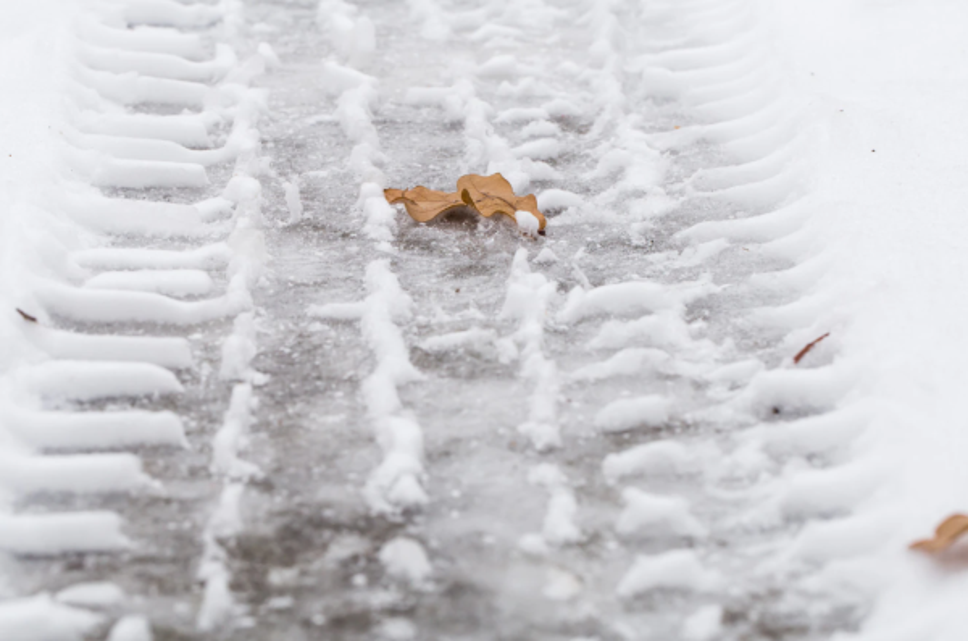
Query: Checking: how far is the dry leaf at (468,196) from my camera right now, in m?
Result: 0.567 m
